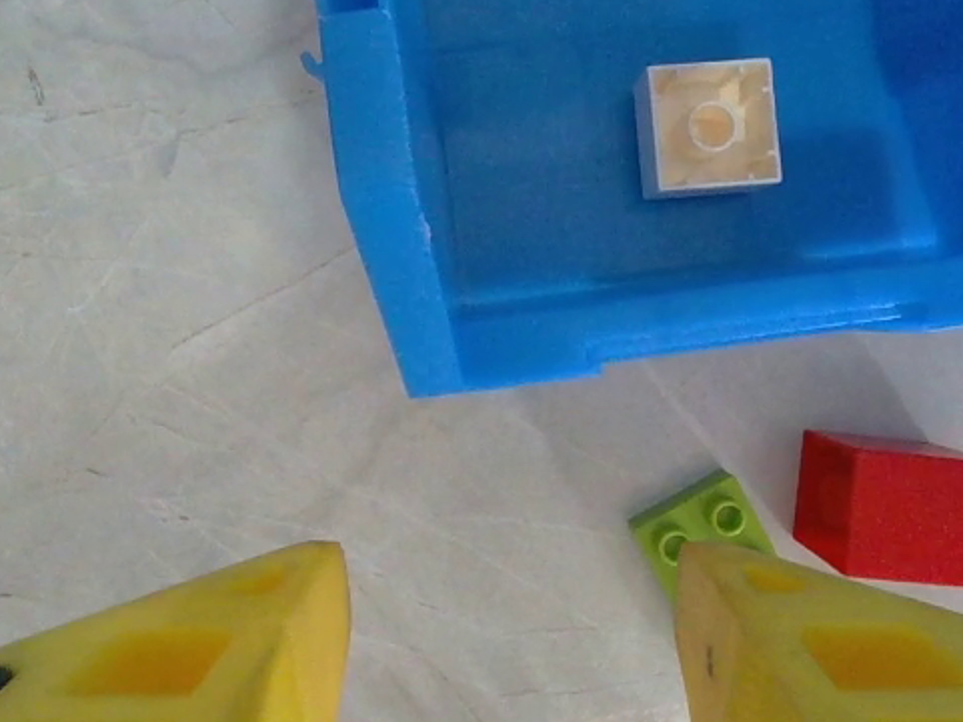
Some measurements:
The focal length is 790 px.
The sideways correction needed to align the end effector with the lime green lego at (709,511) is 5 centimetres to the right.
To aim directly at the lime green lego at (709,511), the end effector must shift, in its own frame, down.
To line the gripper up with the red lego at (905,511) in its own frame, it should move 10 centimetres to the right and 6 centimetres down.
